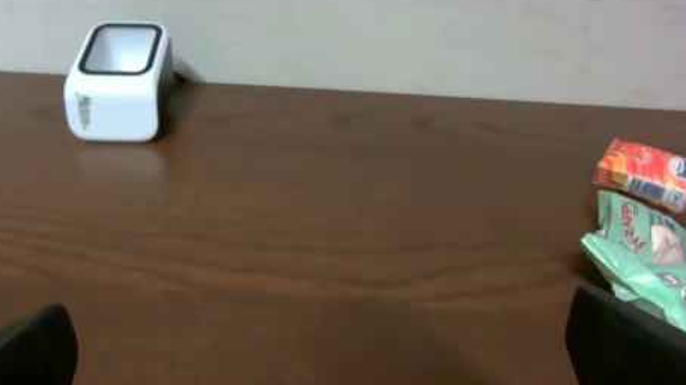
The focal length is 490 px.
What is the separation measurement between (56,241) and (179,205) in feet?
0.312

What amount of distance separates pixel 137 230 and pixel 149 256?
0.033 m

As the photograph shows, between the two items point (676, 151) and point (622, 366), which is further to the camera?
point (676, 151)

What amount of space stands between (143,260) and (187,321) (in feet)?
0.224

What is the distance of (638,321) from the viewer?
8.2 cm

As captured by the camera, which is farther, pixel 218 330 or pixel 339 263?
pixel 339 263

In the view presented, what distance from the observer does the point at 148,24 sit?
48.4 cm

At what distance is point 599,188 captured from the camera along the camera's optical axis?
47.0cm

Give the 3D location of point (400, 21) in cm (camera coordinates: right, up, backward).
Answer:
(6.6, 19.8, -55.9)

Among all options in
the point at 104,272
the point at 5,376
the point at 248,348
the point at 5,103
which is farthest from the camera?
the point at 5,103

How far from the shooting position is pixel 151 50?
46.4cm

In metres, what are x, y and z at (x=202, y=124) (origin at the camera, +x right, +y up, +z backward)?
(-0.154, 0.075, -0.520)

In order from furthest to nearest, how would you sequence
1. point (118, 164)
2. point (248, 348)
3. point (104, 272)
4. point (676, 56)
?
point (676, 56)
point (118, 164)
point (104, 272)
point (248, 348)

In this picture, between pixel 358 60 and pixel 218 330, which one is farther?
pixel 358 60

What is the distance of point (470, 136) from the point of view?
541 mm

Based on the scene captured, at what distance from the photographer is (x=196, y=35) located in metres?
0.555

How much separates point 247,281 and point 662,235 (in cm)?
29.9

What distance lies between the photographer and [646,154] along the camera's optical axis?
18.58 inches

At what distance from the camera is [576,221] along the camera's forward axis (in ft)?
1.390

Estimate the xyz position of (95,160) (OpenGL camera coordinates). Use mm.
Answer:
(-235, 31, -446)

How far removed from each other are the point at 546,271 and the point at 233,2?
1.374 ft

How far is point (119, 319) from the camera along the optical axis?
300mm

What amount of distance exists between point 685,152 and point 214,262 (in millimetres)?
509
